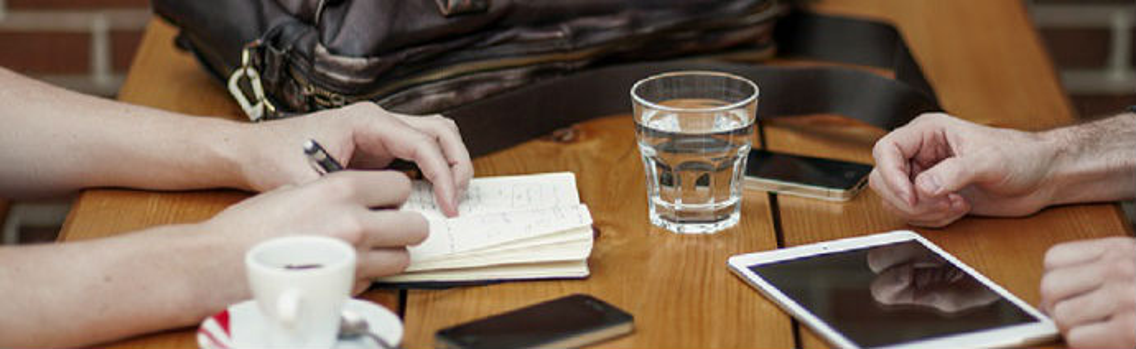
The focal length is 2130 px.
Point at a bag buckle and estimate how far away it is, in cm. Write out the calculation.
Position in the image: (254, 84)
Edges: (241, 50), (259, 120)
Size in pixels = sqrt((259 - 241)**2 + (120 - 50)**2) = 72 px
Physical size ~ 5.4 cm
Depth = focal length * physical size / size in pixels = 2130 * 5.4 / 72 = 159.8 cm
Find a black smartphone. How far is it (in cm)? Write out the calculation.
Position in the image: (805, 175)
Edges: (746, 170), (866, 181)
Size in pixels = sqrt((866 - 746)**2 + (181 - 170)**2) = 121 px
Physical size ~ 8.4 cm
Depth = focal length * physical size / size in pixels = 2130 * 8.4 / 121 = 147.9 cm
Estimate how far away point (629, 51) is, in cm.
164.7
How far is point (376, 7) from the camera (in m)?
1.50
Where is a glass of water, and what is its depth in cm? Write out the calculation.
Position in the image: (693, 147)
Edges: (693, 232), (695, 71)
Size in pixels = sqrt((695 - 693)**2 + (232 - 71)**2) = 161 px
Physical size ~ 10.5 cm
Depth = focal length * physical size / size in pixels = 2130 * 10.5 / 161 = 138.9 cm
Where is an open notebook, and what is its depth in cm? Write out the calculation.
Position in the image: (502, 232)
Edges: (377, 280), (590, 219)
Size in pixels = sqrt((590 - 377)**2 + (280 - 219)**2) = 222 px
Physical size ~ 13.7 cm
Depth = focal length * physical size / size in pixels = 2130 * 13.7 / 222 = 131.4 cm
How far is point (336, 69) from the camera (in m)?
1.49
